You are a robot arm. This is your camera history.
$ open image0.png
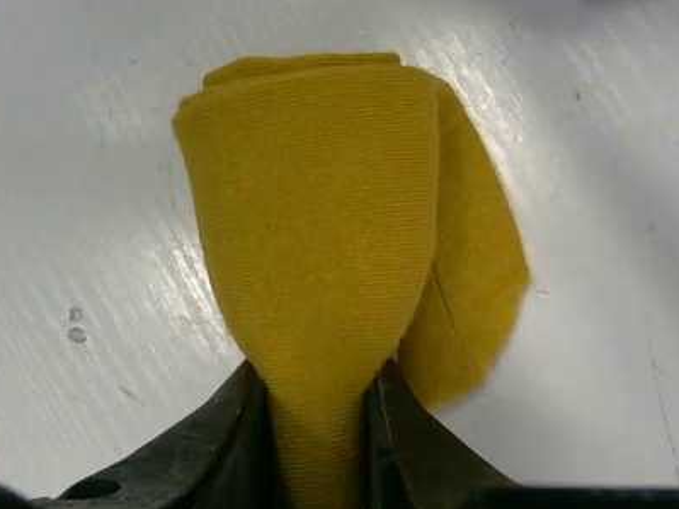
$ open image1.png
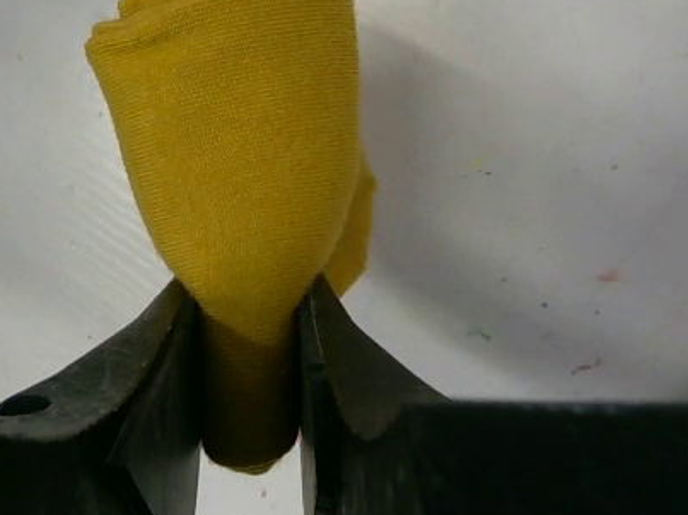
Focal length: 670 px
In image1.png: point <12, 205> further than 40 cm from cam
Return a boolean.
false
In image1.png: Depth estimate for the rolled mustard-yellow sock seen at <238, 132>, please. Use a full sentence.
The rolled mustard-yellow sock seen at <238, 132> is at a depth of 10.8 cm.
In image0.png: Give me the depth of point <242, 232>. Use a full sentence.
Point <242, 232> has a depth from the camera of 11.6 cm.
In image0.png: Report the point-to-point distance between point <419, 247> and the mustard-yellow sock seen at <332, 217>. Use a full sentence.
The straight-line distance between point <419, 247> and the mustard-yellow sock seen at <332, 217> is 1.8 cm.
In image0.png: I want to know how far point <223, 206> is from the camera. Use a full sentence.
The camera sees point <223, 206> at a depth of 11.7 cm.
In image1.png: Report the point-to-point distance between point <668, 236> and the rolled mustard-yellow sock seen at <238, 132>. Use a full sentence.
The real-world distance between point <668, 236> and the rolled mustard-yellow sock seen at <238, 132> is approximately 12.8 cm.
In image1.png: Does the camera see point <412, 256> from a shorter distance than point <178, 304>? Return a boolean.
false
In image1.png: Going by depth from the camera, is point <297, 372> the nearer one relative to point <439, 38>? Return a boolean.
true
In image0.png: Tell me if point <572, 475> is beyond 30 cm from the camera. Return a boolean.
false
